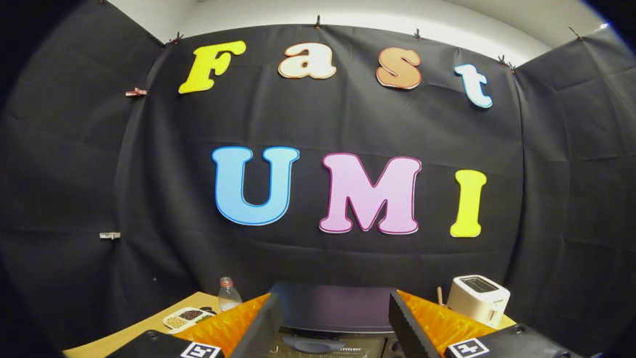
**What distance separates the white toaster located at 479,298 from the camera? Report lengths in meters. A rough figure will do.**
0.44 meters.

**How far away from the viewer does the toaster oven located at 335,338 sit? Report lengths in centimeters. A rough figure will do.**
32 centimeters.

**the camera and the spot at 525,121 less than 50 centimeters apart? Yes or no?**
No.

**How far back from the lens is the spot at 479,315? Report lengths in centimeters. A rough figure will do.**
42 centimeters.

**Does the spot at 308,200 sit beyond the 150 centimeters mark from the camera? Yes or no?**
No.

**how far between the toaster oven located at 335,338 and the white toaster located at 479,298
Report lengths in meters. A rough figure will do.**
0.43 meters.

